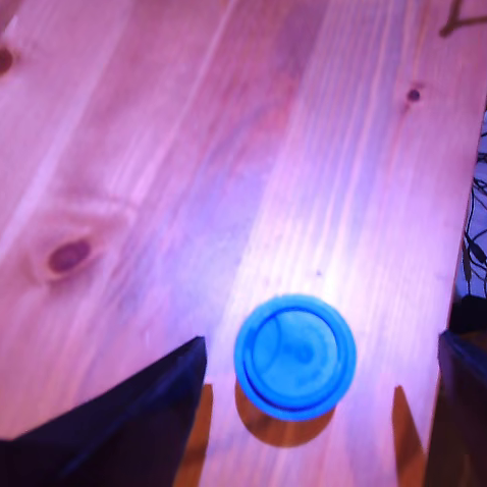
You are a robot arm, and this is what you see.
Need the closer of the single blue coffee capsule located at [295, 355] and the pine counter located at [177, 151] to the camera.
The single blue coffee capsule.

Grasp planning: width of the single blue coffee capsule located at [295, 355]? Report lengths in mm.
36 mm.

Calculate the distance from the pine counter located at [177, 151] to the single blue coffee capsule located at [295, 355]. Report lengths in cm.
10.9 cm.

